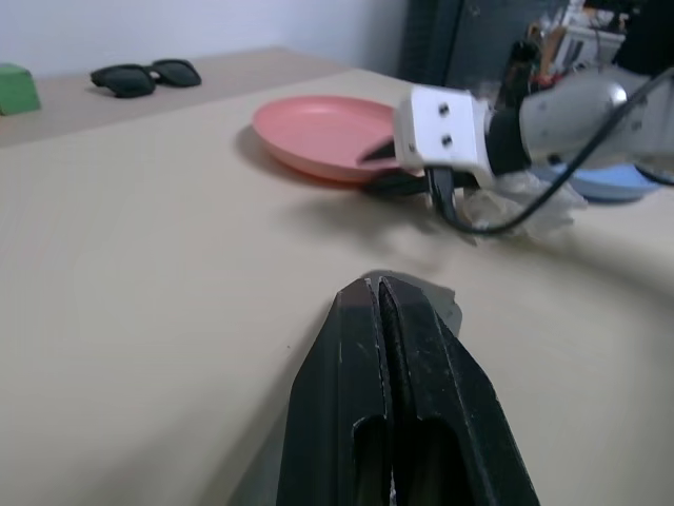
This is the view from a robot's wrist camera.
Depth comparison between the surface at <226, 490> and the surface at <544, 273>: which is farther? The surface at <544, 273>.
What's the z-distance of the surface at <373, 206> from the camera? 34.5 centimeters.
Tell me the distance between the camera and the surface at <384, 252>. 29.6 centimeters.
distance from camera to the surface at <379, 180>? 35.3 centimeters.
